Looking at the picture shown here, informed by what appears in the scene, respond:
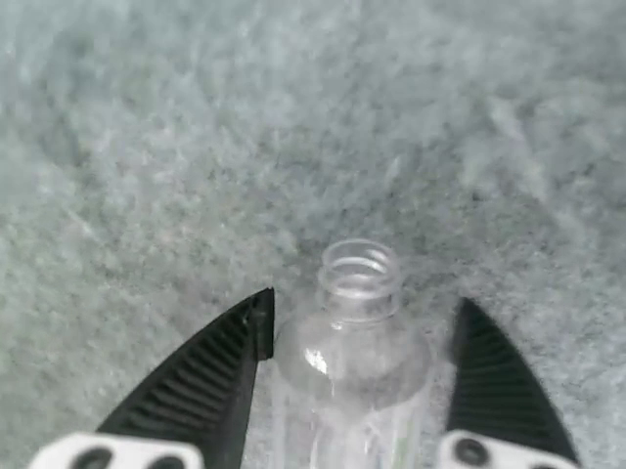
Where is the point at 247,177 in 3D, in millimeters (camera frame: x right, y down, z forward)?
(-20, -16, 121)

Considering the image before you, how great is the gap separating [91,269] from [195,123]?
0.201ft

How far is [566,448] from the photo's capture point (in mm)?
78

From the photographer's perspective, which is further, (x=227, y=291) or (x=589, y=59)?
(x=227, y=291)

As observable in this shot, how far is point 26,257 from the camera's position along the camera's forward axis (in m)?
0.140

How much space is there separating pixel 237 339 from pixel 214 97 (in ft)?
0.203

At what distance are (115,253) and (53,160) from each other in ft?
0.104

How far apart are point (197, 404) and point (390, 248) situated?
6.5 centimetres

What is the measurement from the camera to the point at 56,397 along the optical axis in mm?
168

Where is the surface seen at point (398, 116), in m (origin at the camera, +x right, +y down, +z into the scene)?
(0.019, -0.030, 0.110)

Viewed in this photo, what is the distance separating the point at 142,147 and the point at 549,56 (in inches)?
4.09

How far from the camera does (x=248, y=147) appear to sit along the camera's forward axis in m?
0.117

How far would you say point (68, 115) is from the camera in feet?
0.388

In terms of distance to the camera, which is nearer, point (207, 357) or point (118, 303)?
point (207, 357)

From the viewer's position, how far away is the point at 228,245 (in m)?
0.132

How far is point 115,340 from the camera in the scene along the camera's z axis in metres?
0.152

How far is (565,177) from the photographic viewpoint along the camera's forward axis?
11.3 centimetres

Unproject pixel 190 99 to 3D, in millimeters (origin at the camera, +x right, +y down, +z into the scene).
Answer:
(-34, -35, 113)

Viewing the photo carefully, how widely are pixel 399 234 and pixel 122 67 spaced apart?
8.4 centimetres

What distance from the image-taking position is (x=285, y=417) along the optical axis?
0.476 feet
